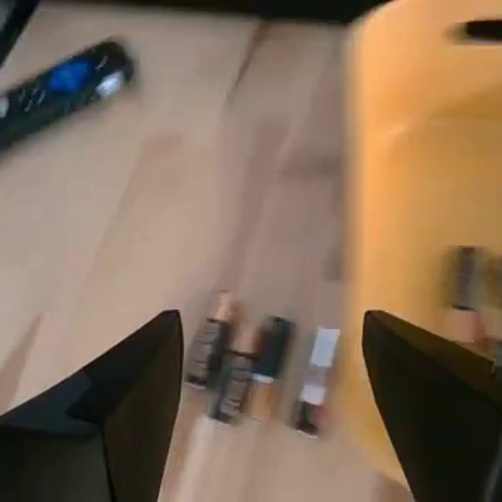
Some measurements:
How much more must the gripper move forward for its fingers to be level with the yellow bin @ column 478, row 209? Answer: Approx. 132 millimetres
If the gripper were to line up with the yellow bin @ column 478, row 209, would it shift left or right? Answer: Right
